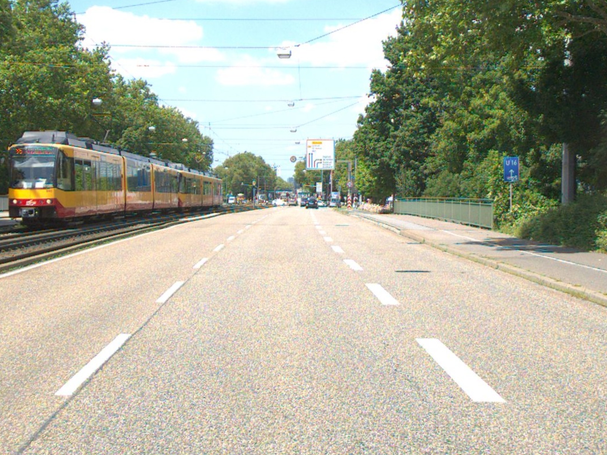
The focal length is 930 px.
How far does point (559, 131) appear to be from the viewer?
93.7ft

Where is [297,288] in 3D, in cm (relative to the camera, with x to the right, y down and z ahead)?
(-9, 92, 1493)

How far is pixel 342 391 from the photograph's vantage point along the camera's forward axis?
7.24 m

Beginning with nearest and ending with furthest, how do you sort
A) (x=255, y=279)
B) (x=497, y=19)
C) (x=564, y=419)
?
(x=564, y=419)
(x=255, y=279)
(x=497, y=19)

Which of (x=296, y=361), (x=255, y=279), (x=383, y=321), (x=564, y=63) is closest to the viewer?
(x=296, y=361)

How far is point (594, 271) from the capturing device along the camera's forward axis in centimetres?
1739

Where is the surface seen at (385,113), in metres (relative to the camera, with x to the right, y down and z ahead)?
(6.82, -9.02, 77.26)

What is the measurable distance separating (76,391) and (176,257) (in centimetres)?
1465

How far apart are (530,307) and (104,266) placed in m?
9.21

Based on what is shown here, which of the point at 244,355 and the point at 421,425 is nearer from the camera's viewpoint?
the point at 421,425

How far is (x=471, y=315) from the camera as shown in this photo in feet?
39.1

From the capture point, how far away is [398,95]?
75.2 metres

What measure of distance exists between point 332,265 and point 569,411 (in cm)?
1326

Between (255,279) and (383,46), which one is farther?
(383,46)

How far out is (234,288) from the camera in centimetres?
1472

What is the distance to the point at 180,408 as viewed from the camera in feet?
21.5

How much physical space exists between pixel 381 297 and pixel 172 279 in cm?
421

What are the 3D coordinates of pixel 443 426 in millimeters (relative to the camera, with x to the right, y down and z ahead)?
(939, 1271, 6295)

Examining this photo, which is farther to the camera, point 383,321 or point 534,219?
point 534,219

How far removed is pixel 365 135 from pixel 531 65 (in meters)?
43.2

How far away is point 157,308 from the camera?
12.2 m

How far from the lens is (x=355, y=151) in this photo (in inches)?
3129

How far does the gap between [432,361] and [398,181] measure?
65181 millimetres
